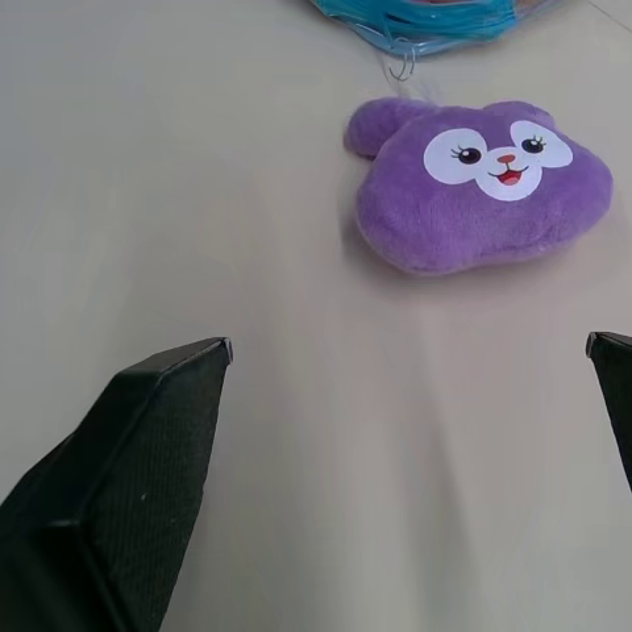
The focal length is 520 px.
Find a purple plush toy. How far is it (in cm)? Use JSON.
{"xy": [468, 187], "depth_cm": 19.2}
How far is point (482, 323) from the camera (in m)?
0.21
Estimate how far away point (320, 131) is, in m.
0.27
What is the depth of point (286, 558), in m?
0.16
